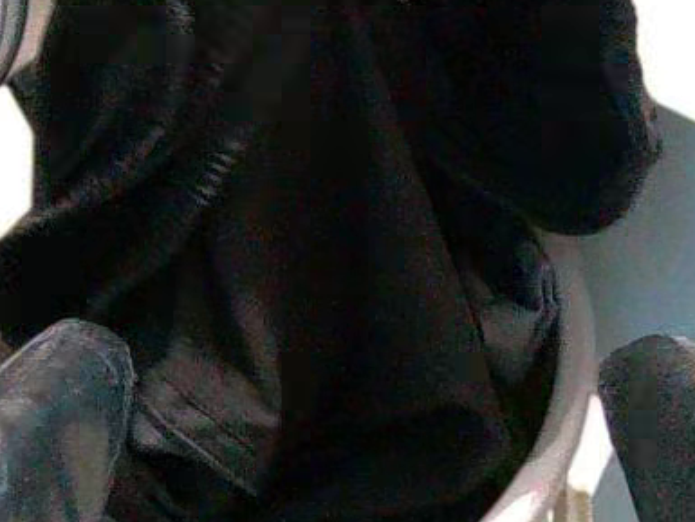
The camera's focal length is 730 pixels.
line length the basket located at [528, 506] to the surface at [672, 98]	174mm
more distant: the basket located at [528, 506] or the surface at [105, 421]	the basket located at [528, 506]
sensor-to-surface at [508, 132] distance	300mm
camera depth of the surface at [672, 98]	307mm
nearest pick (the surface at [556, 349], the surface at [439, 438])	the surface at [439, 438]
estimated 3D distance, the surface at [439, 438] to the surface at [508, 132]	125mm
